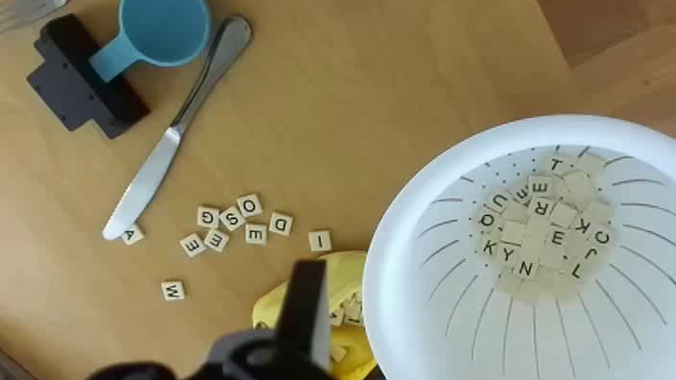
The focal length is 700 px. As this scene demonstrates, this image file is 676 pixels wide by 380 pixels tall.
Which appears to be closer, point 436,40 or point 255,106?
point 436,40

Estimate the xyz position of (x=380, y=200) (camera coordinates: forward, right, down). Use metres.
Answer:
(0.622, 0.038, 0.009)

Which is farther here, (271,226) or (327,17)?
(271,226)

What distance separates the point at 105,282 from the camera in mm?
706

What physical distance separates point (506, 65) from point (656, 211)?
0.167 metres

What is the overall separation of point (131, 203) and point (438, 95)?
0.300 metres

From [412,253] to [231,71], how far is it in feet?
0.745

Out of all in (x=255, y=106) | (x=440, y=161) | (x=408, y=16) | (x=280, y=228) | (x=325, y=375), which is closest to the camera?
(x=325, y=375)

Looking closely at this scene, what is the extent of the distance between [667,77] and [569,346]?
1.139m

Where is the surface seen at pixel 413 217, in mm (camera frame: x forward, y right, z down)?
(468, 51, 18)

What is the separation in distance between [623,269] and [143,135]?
433 mm

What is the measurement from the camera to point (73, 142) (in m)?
0.656

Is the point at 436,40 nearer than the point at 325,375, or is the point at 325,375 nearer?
the point at 325,375

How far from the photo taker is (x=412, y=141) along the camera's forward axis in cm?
59.6

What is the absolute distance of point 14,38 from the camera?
62.9 centimetres

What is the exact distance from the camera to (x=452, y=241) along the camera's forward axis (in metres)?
0.590

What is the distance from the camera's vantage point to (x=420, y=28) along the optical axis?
562mm

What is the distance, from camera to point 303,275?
0.145 metres

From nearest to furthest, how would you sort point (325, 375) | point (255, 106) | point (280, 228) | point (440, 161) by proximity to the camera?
point (325, 375) → point (440, 161) → point (255, 106) → point (280, 228)

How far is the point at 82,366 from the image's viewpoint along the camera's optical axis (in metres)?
0.750

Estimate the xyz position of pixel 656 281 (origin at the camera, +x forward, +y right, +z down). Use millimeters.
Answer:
(547, 255, 74)

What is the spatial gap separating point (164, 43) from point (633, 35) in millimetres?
1223

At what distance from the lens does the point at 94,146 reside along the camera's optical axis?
25.69 inches
